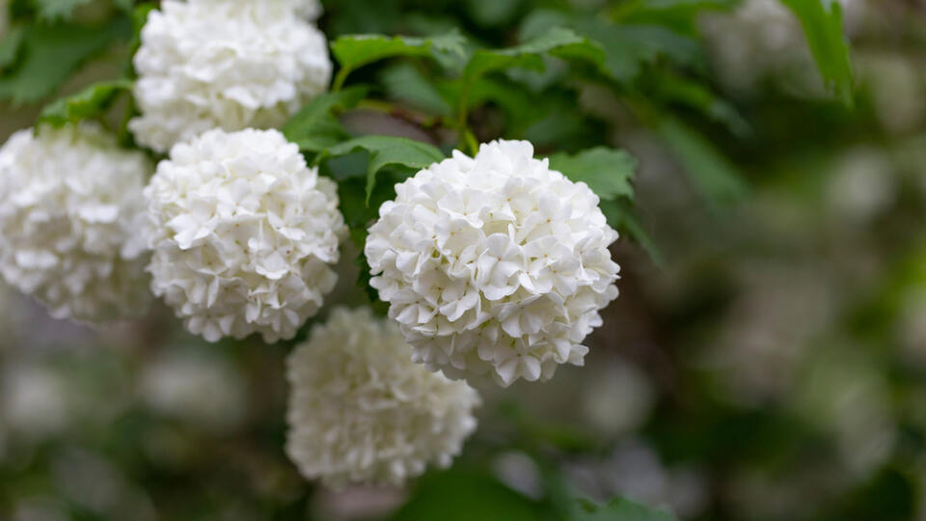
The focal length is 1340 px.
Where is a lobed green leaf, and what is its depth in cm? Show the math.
Pixel: (394, 47)
Edges: (332, 50), (463, 46)
Apparent size = √((463 - 332)² + (50 - 46)²) = 131 px
Real size ≈ 4.3 cm
Distance from the camera = focal length × real size / apparent size = 1340 × 4.3 / 131 = 44.0 cm
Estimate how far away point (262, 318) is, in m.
0.413
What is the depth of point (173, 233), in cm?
41.4
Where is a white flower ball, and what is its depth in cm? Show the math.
Pixel: (495, 264)
Edges: (379, 214), (603, 307)
Apparent size = √((603 - 379)² + (307 - 214)²) = 243 px
Real size ≈ 6.9 cm
Distance from the camera = focal length × real size / apparent size = 1340 × 6.9 / 243 = 38.0 cm
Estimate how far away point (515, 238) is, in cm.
38.0
